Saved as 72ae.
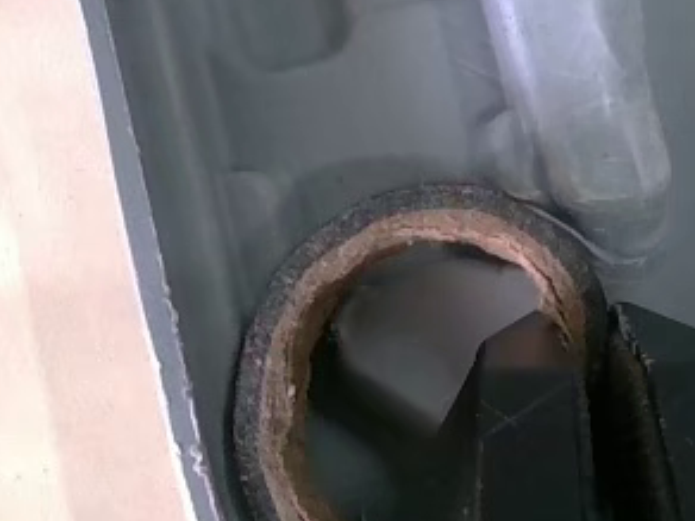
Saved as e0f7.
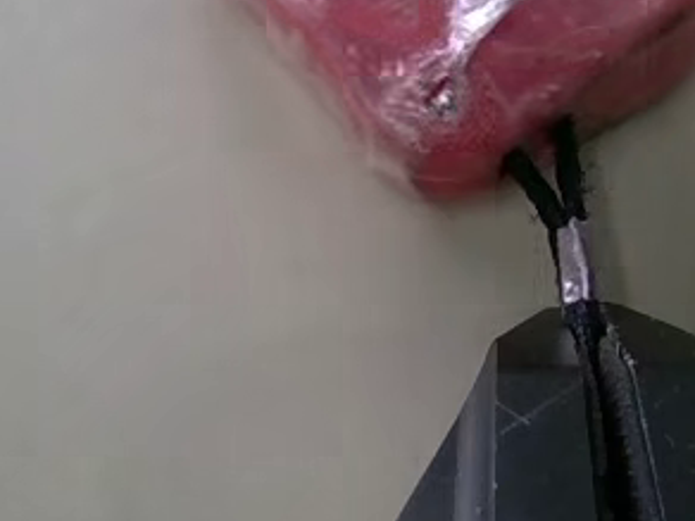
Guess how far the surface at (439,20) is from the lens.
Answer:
Roughly 4.0 inches.
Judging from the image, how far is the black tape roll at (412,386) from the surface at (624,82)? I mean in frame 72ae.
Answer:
Roughly 1.6 inches.
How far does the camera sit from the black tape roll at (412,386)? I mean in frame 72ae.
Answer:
Roughly 4.0 inches.
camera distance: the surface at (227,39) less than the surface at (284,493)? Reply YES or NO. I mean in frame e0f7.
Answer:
NO.
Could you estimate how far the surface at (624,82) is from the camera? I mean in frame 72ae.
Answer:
Roughly 3.9 inches.
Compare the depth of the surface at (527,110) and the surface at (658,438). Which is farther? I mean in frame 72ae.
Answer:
The surface at (527,110).
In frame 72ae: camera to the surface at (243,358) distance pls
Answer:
Roughly 3.9 inches.
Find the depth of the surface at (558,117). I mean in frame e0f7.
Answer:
Roughly 4.0 inches.
